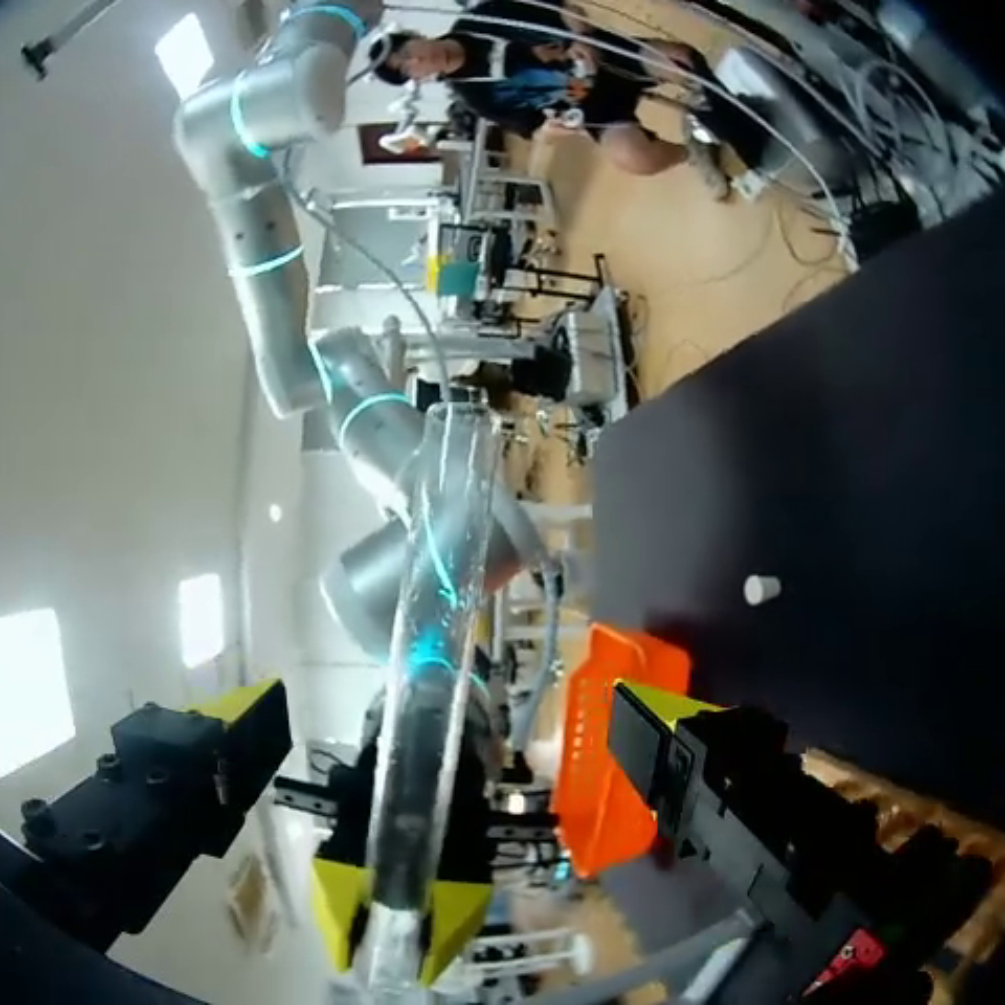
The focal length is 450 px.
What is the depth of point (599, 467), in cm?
66.8
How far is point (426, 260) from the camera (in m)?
4.958
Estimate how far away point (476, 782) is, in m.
0.195
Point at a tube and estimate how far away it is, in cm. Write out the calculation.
Position in the image: (457, 455)
Edge pixels: (388, 694), (465, 705)
Size in pixels = √((465 − 388)² + (705 − 694)²) = 78 px
Physical size ≈ 2.0 cm
Depth = focal length × physical size ÷ size in pixels = 450 × 2.0 ÷ 78 = 11.5 cm
